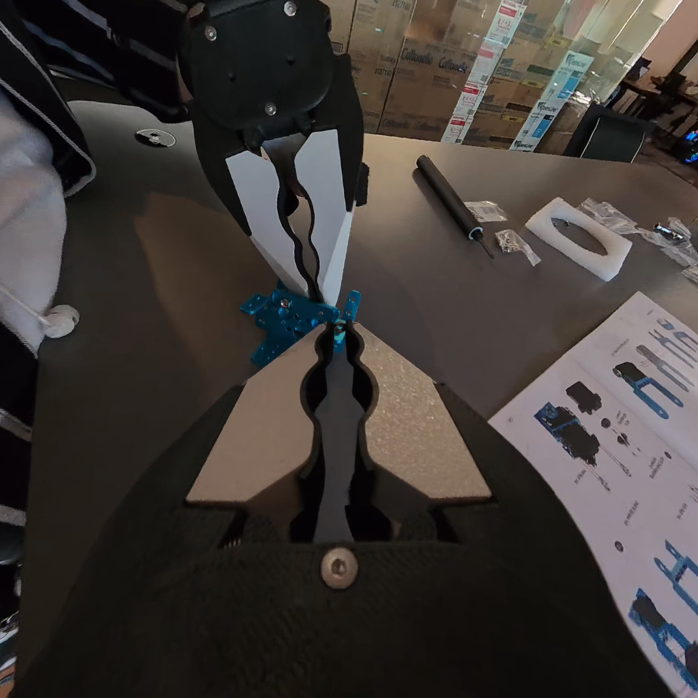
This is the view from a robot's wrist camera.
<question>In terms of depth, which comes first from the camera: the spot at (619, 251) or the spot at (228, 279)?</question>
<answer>The spot at (228, 279).</answer>
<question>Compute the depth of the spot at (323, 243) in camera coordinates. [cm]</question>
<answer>17.6 centimetres.</answer>
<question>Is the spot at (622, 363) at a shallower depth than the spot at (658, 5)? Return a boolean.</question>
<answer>True</answer>
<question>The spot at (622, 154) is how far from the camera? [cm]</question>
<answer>175.8 centimetres.</answer>
